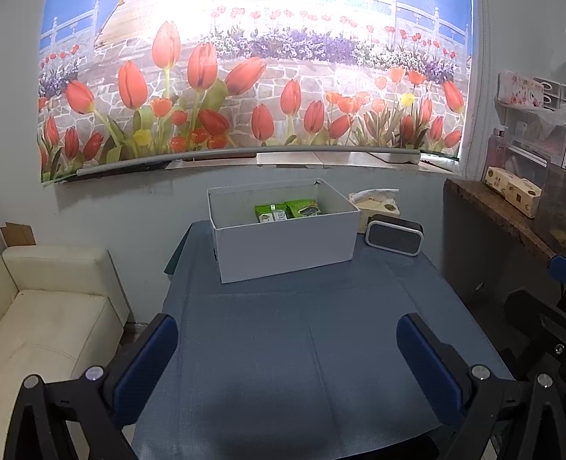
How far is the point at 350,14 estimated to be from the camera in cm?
53.1

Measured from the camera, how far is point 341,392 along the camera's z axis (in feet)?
0.989

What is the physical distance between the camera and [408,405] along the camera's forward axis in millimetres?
273

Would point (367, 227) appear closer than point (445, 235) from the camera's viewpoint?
Yes

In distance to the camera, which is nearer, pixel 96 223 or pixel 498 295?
pixel 96 223

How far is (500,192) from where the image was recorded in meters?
0.683

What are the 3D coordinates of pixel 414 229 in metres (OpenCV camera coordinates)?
(0.300, -0.003, 0.557)

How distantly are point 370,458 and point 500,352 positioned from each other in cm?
119.9

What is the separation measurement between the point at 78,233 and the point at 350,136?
981mm

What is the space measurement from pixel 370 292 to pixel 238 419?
32.8cm

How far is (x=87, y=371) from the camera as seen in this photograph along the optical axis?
6.0 cm

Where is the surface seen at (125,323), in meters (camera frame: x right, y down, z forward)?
(-0.645, 0.373, 0.905)

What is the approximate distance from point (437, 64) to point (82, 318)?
1423 millimetres

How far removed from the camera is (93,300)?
74.0 centimetres

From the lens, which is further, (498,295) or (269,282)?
(498,295)

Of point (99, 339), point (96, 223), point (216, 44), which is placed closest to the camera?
point (216, 44)

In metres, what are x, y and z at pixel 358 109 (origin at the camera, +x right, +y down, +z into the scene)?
(0.215, -0.349, 0.693)

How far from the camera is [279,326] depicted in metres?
0.408

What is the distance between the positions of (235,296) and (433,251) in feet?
2.836

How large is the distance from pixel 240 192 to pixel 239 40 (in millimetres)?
397

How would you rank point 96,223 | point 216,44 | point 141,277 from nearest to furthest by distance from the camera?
point 216,44
point 96,223
point 141,277

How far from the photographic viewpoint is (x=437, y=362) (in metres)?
0.070

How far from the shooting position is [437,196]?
2.776ft
